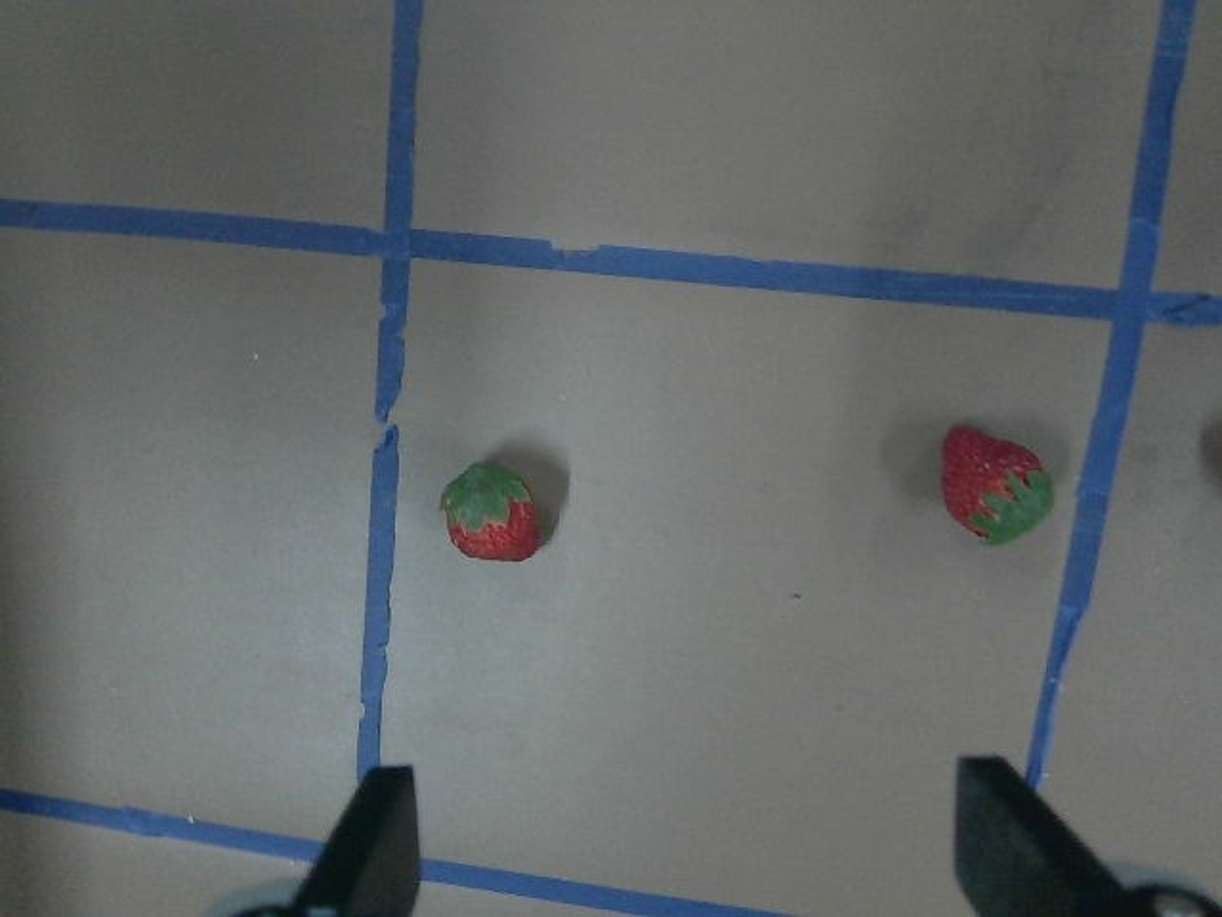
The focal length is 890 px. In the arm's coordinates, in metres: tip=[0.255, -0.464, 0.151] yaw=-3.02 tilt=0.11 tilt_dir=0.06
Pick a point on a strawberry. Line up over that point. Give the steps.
Strawberry: pixel (995, 482)
Going straight down, the gripper lands at: (699, 579)
Offset right in the picture: about 0.092 m
Offset up in the picture: about 0.038 m
Picture right, in the arm's axes = (cos(yaw), sin(yaw)) = (cos(-3.02), sin(-3.02)) = (-0.993, -0.121)
Picture up, in the arm's axes = (-sin(yaw), cos(yaw)) = (0.121, -0.993)
Move = offset right * picture right + offset up * picture up = 0.092 * (-0.993, -0.121) + 0.038 * (0.121, -0.993) = (-0.087, -0.049) m
Target = tip + move = (0.255, -0.464) + (-0.087, -0.049) = (0.168, -0.513) m
Length of the move = sqrt((-0.087)^2 + (-0.049)^2) = 0.100 m
Lined up before moving (within 0.02 m)? 0.100 >= 0.02, so no
